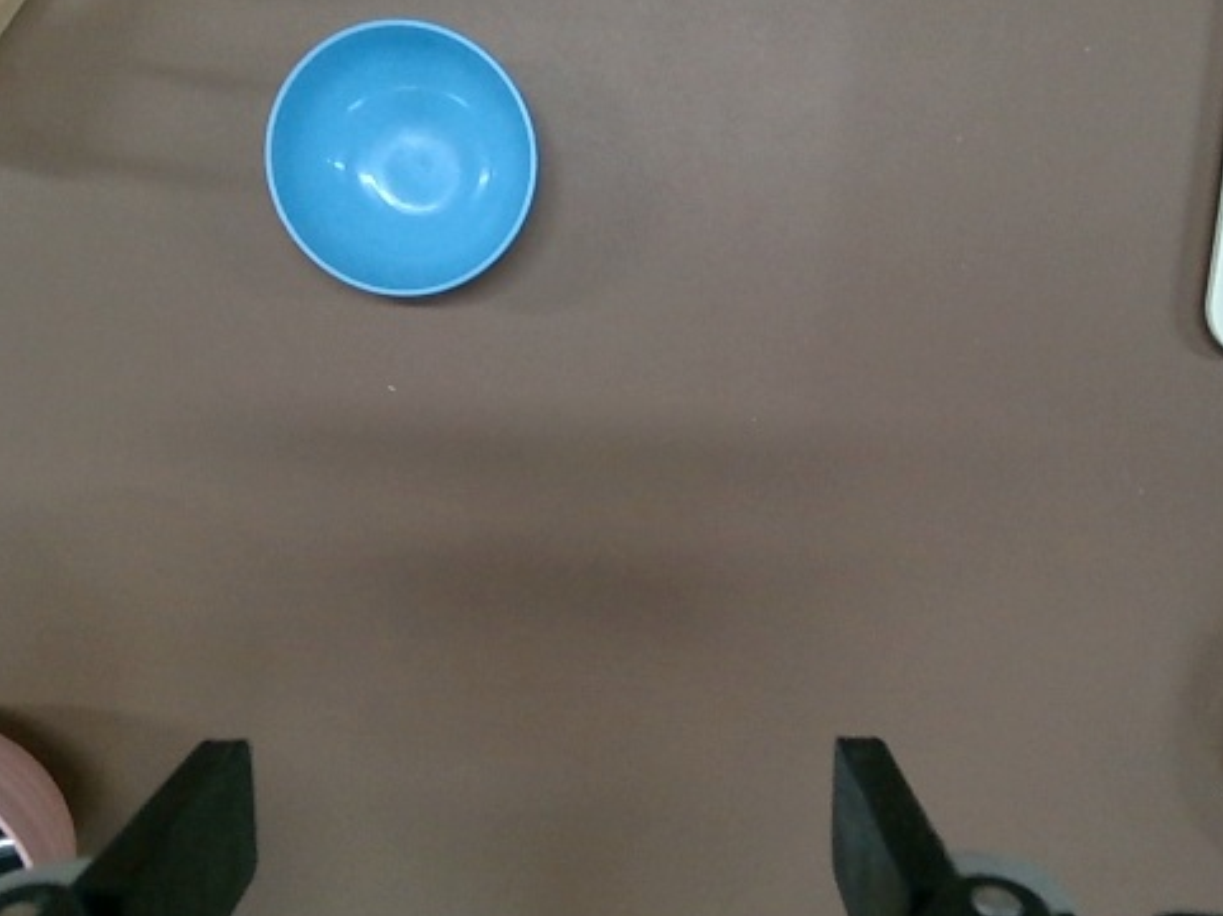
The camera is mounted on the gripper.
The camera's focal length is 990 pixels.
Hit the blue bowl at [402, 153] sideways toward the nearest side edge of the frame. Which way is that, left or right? left
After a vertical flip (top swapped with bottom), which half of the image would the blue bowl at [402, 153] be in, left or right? left
